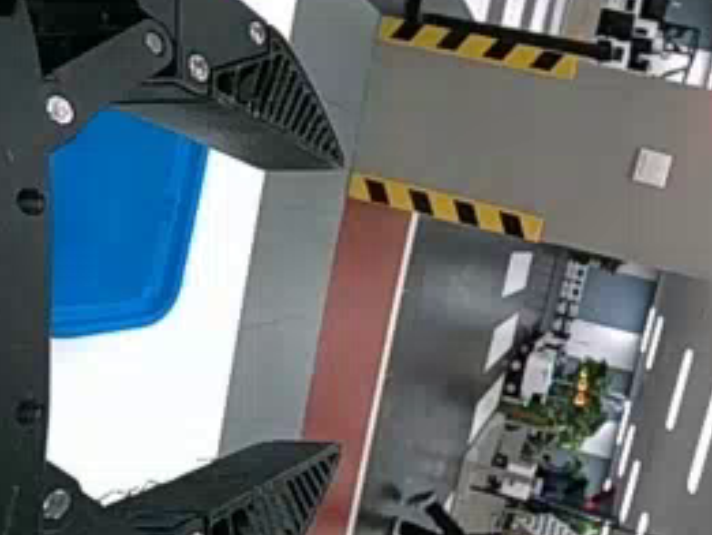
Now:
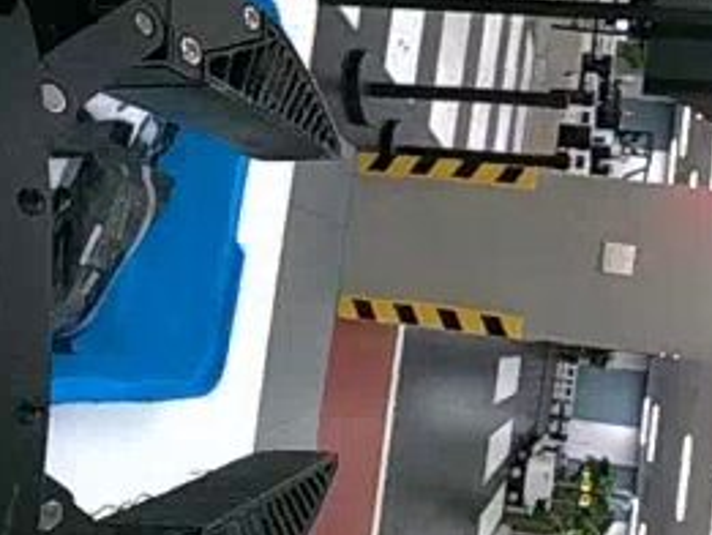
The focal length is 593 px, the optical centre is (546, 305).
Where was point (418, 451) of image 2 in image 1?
[422, 339]
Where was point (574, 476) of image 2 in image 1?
[571, 374]
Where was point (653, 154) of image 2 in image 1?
[697, 53]
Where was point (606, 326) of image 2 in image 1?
[628, 240]
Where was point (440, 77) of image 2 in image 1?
out of view
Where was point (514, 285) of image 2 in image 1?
[537, 184]
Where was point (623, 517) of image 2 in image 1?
[614, 417]
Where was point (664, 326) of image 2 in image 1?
[690, 246]
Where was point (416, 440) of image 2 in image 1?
[420, 328]
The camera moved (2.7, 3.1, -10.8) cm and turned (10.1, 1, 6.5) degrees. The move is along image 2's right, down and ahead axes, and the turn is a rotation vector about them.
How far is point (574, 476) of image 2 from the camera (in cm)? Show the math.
Match in image 1: (571, 374)
Lens distortion: small
Corrected for the turn = (571, 374) rotated by (-10.1, -1, -6.5) degrees = (575, 480)
Parallax in y = 480 - 476 = 4 px, too small to triangulate
Depth by eye ≈ 767.1 cm
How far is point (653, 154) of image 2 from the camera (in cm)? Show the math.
Match in image 1: (697, 53)
Lens distortion: small
Corrected for the turn = (697, 53) rotated by (-10.1, -1, -6.5) degrees = (656, 156)
Parallax in x = 656 - 653 = 3 px, too small to triangulate
Depth by eye ≈ 799.5 cm
